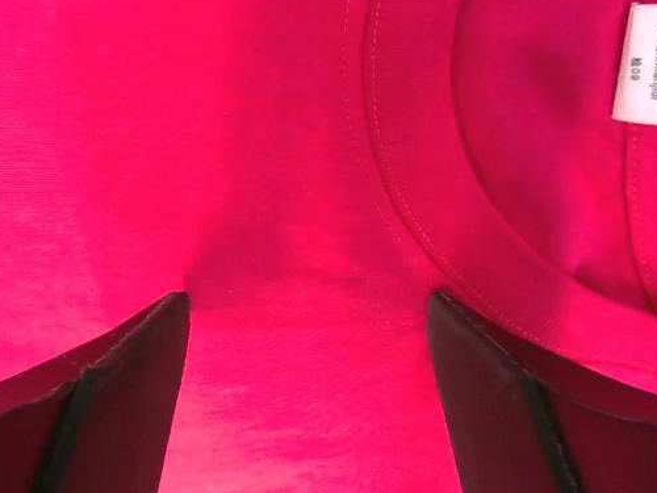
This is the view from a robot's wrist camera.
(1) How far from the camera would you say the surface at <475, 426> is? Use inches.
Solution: I'd estimate 4.3 inches.
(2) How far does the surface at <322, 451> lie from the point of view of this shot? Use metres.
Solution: The camera is 0.174 metres from the surface at <322, 451>.
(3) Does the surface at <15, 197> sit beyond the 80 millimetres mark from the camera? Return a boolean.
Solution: true
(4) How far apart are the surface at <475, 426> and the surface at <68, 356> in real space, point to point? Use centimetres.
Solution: 8.4 centimetres or so.
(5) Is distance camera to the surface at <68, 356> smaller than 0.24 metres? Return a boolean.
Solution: true
